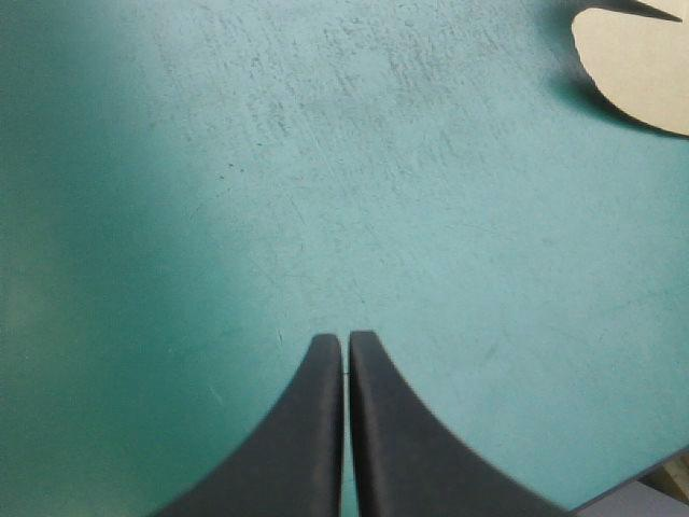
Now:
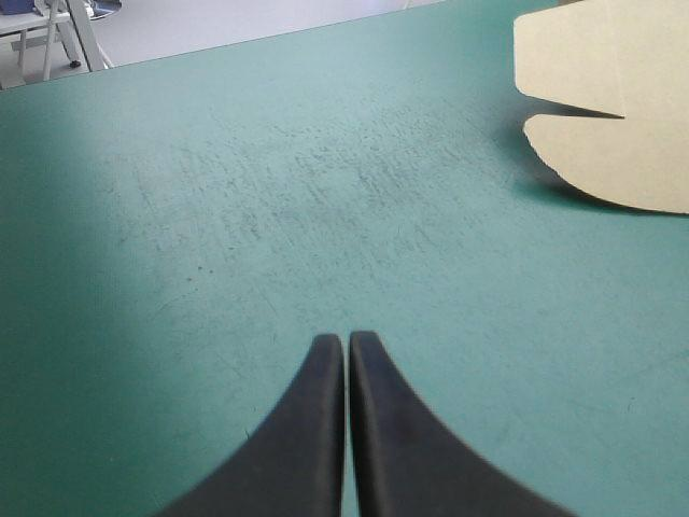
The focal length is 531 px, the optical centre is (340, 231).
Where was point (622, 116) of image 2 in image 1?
[680, 19]
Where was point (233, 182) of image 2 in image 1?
[258, 59]
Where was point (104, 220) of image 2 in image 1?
[131, 97]
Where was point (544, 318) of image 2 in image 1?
[546, 246]
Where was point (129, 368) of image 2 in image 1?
[175, 267]
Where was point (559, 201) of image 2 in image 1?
[589, 113]
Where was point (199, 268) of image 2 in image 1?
[230, 165]
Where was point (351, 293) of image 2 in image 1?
[373, 206]
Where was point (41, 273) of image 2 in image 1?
[78, 157]
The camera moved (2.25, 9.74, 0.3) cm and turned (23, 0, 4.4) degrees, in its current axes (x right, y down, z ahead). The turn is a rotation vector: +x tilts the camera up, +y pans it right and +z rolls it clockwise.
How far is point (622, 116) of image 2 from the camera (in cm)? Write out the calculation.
In image 1: (680, 19)
Lens distortion: small
Corrected for the turn = (680, 19) rotated by (-23, 0, -4.4) degrees = (645, 219)
Parallax in y = 219 - 116 = 103 px
Pixels from centre = 219 - 231 = -12 px
Depth = (focal length · move down - pixels from centre · move ahead) / parallax = (531 · 9.74 - (-12) · 0.3) / 103 = (5171.94 - (-3.6)) / 103 = 5175.54 / 103 = 50.2 cm
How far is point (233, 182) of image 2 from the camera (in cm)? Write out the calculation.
In image 1: (258, 59)
Lens distortion: small
Corrected for the turn = (258, 59) rotated by (-23, 0, -4.4) degrees = (257, 284)
Parallax in y = 284 - 182 = 102 px
Pixels from centre = 284 - 231 = 53 px
Depth = (focal length · move down - pixels from centre · move ahead) / parallax = (531 · 9.74 - 53 · 0.3) / 102 = (5171.94 - 15.9) / 102 = 5156.04 / 102 = 50.5 cm
